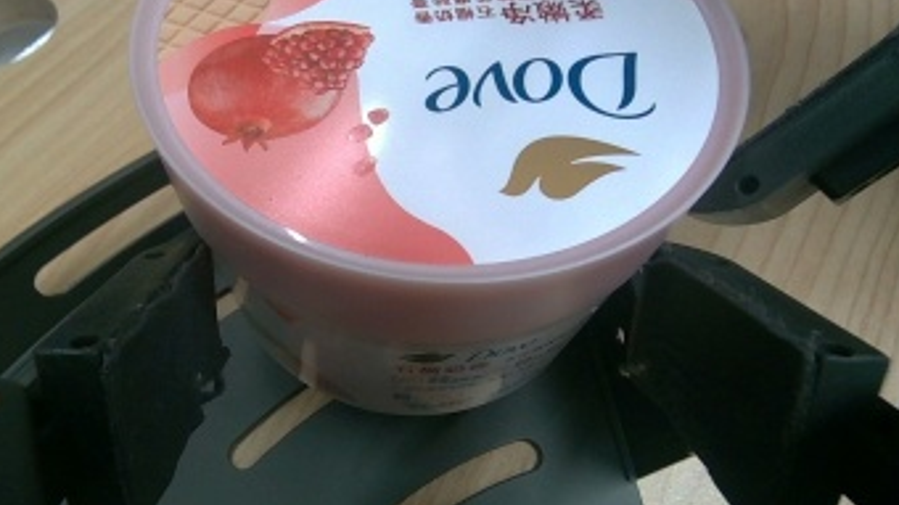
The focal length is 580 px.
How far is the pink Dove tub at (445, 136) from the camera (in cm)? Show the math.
Physical span: about 6.5 cm
Opposite edges: (170, 175), (715, 175)
Apparent span = 715 - 170 = 545 px
Distance = focal length * physical span / apparent span = 580 * 6.5 / 545 = 6.9 cm
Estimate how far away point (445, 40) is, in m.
0.08
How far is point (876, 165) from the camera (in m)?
0.09
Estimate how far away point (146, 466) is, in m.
0.07
